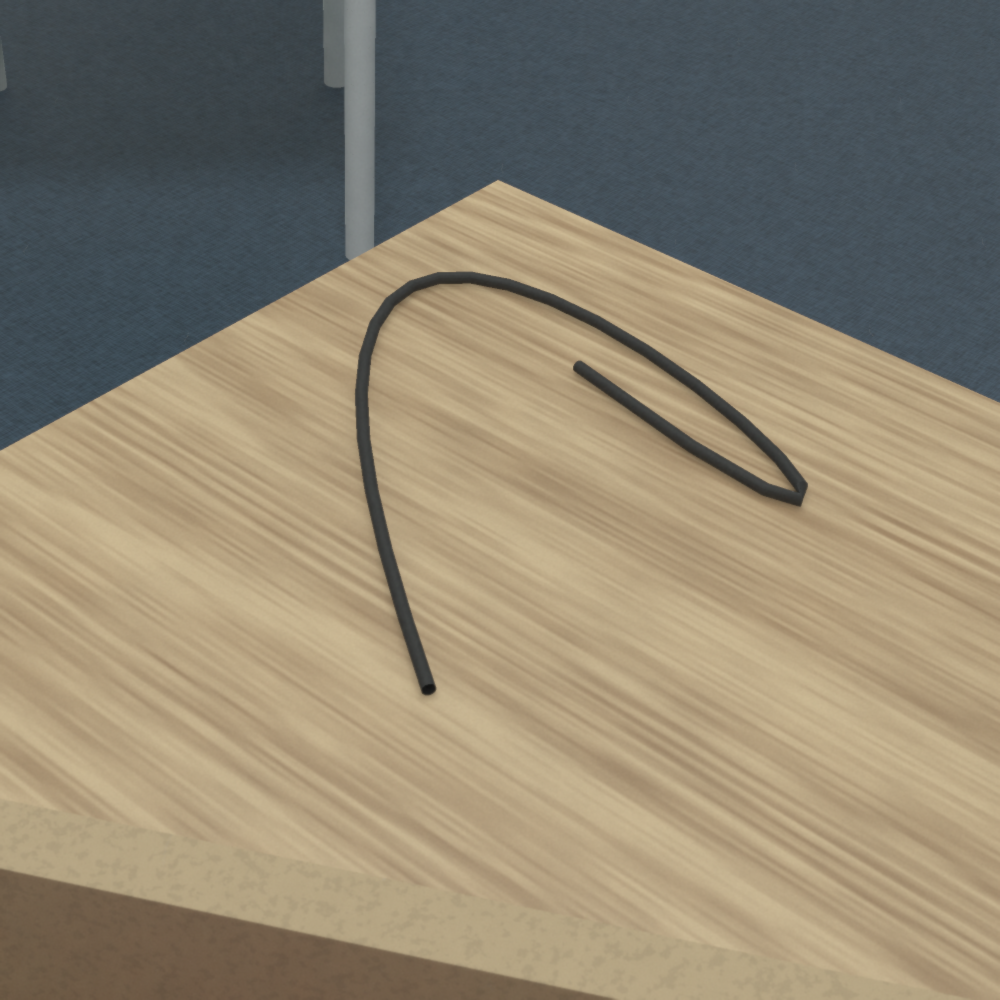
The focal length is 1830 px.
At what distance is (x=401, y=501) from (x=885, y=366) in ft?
0.487

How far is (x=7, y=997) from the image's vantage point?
0.281m

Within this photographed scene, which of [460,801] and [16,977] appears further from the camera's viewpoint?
[460,801]

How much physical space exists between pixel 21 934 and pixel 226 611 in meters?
0.152

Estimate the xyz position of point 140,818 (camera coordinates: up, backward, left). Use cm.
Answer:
(-6.4, -36.8, 7.2)

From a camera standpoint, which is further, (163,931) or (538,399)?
(538,399)

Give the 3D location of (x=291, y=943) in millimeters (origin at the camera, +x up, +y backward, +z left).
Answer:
(-62, -257, 29)

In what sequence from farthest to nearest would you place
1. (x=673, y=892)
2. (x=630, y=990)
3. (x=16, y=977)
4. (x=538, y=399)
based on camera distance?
1. (x=538, y=399)
2. (x=673, y=892)
3. (x=16, y=977)
4. (x=630, y=990)

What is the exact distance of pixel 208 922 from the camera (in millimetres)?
258

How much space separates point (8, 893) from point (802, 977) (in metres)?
0.114

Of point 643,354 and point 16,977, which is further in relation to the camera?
point 643,354

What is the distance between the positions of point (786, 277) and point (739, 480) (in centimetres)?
136.9

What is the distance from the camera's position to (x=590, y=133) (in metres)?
2.016

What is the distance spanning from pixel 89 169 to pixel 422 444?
152.1cm

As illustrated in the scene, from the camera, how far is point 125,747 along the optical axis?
0.383 meters

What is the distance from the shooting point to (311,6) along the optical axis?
2.245 metres

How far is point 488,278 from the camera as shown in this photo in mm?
529

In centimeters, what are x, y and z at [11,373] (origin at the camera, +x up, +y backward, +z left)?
(11.1, -160.7, 42.9)

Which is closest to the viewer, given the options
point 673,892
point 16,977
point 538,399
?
point 16,977

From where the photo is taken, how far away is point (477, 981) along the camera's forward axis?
0.831 ft

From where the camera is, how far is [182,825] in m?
0.367

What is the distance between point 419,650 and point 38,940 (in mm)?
147

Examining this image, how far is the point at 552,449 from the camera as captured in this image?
18.56 inches
